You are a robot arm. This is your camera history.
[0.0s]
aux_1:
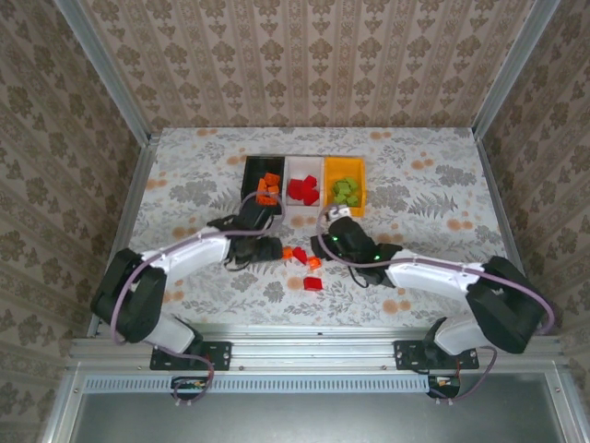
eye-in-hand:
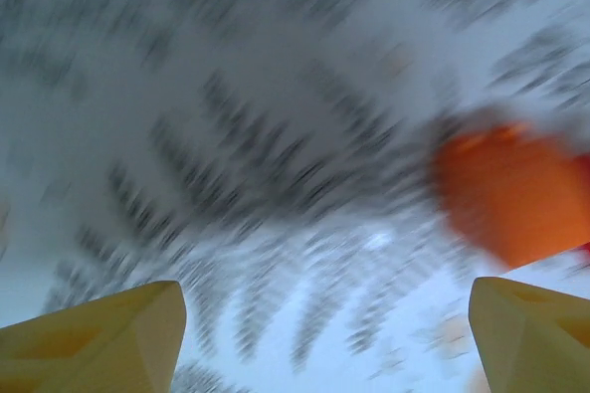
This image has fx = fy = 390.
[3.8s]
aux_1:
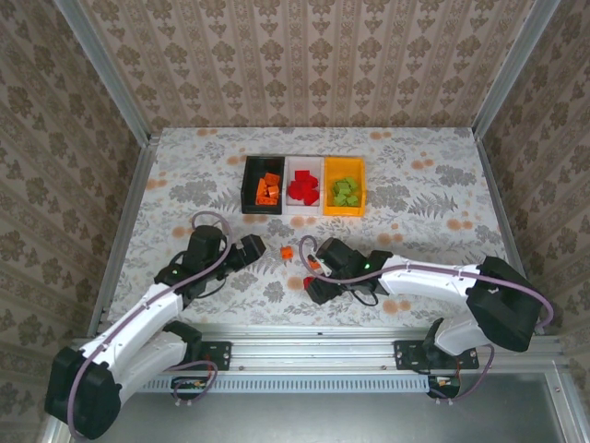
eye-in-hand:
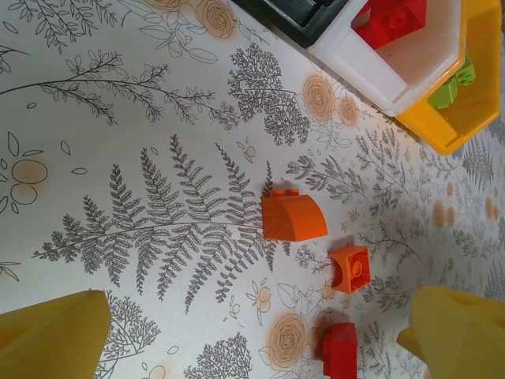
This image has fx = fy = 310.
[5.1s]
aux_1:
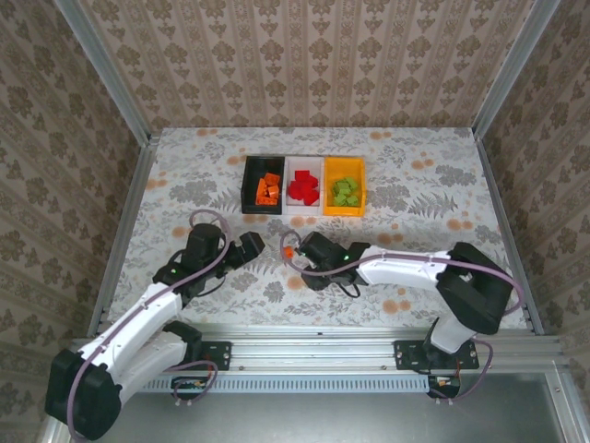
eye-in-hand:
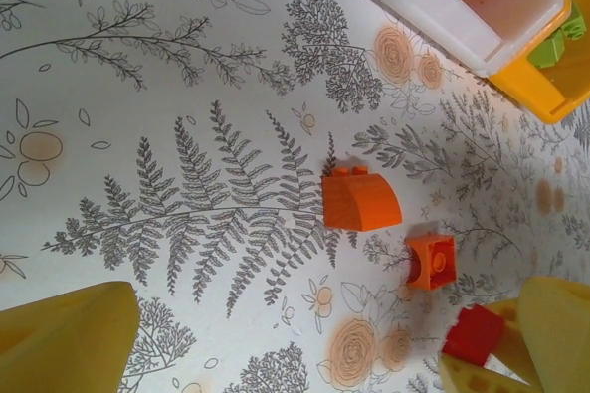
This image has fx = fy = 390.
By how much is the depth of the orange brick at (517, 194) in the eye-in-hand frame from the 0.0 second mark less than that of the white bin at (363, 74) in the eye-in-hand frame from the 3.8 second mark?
0.13m
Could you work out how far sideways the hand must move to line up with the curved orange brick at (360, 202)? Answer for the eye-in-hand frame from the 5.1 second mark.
right: 0.02m
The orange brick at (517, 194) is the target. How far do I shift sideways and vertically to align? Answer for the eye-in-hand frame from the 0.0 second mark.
right: 0.05m and up: 0.01m
